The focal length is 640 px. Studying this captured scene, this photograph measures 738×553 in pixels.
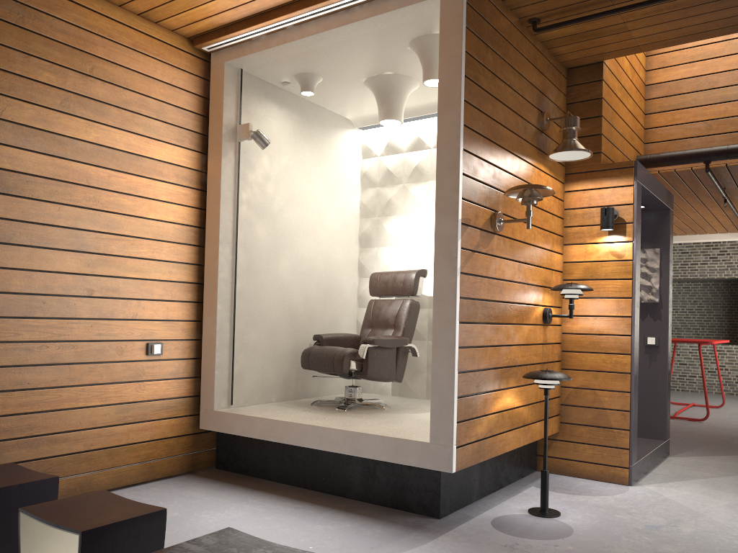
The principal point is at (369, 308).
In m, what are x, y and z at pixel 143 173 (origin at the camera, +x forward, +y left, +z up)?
(4.17, 1.48, 0.89)

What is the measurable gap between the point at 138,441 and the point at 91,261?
1.21 metres

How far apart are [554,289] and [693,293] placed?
9.26 m

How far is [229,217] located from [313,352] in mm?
1168

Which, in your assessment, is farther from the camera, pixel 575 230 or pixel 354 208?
pixel 354 208

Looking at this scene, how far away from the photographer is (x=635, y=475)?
15.0 feet

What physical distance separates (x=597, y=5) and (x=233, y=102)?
2.48 meters

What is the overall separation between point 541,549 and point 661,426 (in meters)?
2.93

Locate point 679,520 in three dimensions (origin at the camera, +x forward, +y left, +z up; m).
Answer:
(3.72, -1.81, -1.24)

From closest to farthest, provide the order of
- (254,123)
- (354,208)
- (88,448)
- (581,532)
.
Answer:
(581,532)
(88,448)
(254,123)
(354,208)

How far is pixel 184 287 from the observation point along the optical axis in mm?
4456

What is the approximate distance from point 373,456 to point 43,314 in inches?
81.0

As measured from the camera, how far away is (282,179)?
16.4ft

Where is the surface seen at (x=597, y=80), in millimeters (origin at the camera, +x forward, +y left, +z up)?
(4720, -1687, 1688)

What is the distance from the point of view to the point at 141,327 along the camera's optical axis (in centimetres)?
418

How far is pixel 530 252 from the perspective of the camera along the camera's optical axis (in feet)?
14.0

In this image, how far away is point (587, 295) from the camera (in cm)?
471

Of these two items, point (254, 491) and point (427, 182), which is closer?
point (254, 491)

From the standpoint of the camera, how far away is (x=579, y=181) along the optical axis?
477cm

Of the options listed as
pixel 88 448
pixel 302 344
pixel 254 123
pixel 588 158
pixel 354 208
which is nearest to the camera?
pixel 88 448

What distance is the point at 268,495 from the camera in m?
4.02

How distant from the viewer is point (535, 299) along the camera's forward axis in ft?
14.3

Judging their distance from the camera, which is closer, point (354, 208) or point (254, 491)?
point (254, 491)
